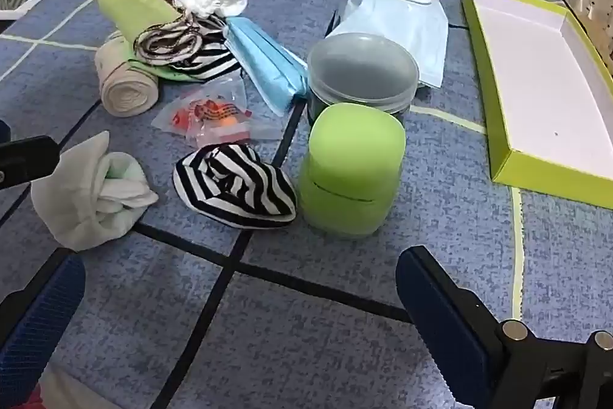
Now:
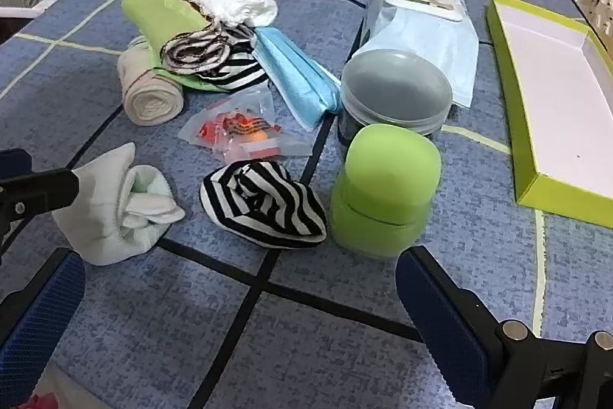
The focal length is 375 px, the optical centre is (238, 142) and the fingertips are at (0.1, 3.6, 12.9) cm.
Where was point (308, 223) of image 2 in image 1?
[277, 203]
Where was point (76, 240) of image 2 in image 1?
[55, 226]
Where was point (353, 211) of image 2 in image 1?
[320, 189]
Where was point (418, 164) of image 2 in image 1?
[382, 141]
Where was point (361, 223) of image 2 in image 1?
[329, 201]
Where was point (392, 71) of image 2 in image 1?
[359, 53]
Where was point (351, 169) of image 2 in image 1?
[315, 148]
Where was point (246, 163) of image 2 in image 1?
[216, 146]
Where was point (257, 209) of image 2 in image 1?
[227, 191]
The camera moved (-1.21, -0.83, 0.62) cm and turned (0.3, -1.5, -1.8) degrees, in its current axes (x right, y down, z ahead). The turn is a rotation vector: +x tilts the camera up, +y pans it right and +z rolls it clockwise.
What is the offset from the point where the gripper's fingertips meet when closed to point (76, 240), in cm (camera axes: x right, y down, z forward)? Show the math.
In image 1: (55, 226)
Lens distortion: large, but it has little effect on this depth
Without the rotation = (55, 226) rotated by (-0.3, 1.5, 1.8) degrees = (64, 221)
Disparity in y = 221 − 240 = -19 px
Pixels from centre = 221 − 142 = 79 px
Depth = (focal length × move down − pixels from centre × move ahead) / disparity = (375 × (-0.83) − 79 × 0.62) / (-19) = (-311.25 − 48.98) / (-19) = -360.23 / (-19) = 19.0 cm
Right of the camera ≈ -9.0 cm
Down from the camera ≈ 5.4 cm
From the fingertips = (right, down, depth) − fingertips = (-9.0, 5.4, 19.0) − (0.1, 3.6, 12.9) = (-9.1, 1.8, 6.1) cm
Would closing now pinch that exact spot? no
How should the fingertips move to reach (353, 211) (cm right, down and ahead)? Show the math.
In image 1: (320, 189)
Lens distortion: too large to triangulate
Estimated depth ≈ 17.6 cm
Right of the camera ≈ 5.6 cm
Down from the camera ≈ 3.4 cm
From the fingertips = (right, down, depth) − fingertips = (5.6, 3.4, 17.6) − (0.1, 3.6, 12.9) = (5.5, -0.2, 4.7) cm
Would closing now pinch that exact spot? no
